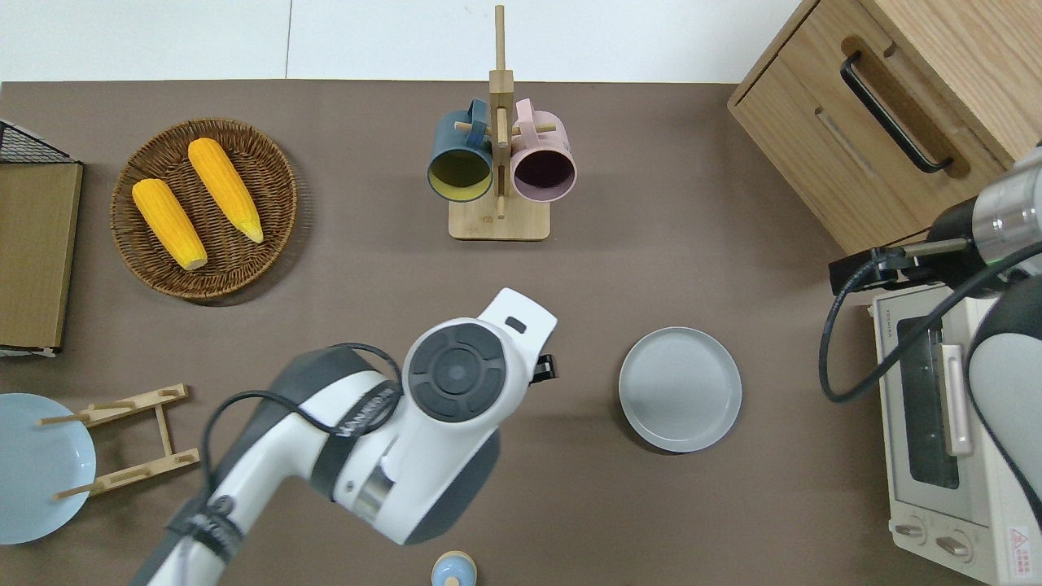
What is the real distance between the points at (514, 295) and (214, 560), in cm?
31.6
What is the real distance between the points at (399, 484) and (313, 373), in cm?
10.5
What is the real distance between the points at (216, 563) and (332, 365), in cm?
14.9
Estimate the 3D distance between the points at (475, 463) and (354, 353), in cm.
13.7
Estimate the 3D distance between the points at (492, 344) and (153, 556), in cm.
25.0
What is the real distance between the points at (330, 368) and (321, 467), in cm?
7.3
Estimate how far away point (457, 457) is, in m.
0.398
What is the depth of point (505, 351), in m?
0.401
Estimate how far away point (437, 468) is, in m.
0.394
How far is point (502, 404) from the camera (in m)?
0.394
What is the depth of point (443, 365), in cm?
38.3
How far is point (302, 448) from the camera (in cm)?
41.2
